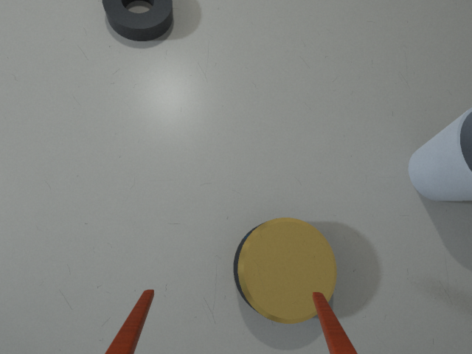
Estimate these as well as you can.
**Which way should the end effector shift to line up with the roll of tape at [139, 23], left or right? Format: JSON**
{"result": "left"}

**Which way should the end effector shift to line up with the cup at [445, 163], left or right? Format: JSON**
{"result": "right"}

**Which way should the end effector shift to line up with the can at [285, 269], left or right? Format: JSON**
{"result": "right"}

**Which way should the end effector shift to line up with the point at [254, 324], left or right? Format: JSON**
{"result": "right"}

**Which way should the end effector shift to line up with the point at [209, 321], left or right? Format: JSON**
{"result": "left"}

